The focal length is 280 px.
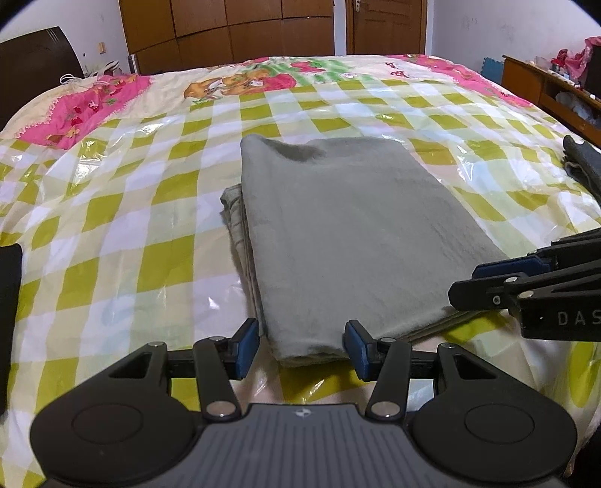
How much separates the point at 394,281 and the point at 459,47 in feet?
9.71

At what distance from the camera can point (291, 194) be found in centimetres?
21.5

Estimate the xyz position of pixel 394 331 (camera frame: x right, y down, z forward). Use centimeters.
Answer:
(5.3, 4.0, 15.3)

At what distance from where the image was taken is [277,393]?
0.514ft

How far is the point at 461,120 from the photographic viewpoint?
0.41 meters

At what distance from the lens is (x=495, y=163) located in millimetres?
319

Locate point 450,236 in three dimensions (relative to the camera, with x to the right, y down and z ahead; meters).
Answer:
(0.116, -0.020, 0.197)

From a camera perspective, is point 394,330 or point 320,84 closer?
point 394,330

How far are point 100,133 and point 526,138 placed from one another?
34.17 inches

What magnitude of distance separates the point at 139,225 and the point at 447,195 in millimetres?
309

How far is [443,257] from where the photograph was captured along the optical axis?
185 millimetres

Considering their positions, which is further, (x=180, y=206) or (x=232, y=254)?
(x=180, y=206)

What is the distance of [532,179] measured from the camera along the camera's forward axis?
30.5 cm

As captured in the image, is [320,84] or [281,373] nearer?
[281,373]

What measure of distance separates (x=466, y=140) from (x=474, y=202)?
16.6 cm

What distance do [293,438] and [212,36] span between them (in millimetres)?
2422

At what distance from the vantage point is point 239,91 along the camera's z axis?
1.931ft

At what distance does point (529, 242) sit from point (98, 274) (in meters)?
0.44

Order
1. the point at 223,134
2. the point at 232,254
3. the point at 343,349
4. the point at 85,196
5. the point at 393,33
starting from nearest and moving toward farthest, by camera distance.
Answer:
the point at 343,349 → the point at 232,254 → the point at 85,196 → the point at 223,134 → the point at 393,33

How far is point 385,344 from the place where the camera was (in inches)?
4.05

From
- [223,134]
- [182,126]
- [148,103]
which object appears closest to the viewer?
[223,134]

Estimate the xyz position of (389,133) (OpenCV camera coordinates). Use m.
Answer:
(0.126, -0.185, 0.360)

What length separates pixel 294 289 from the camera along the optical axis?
15.8cm
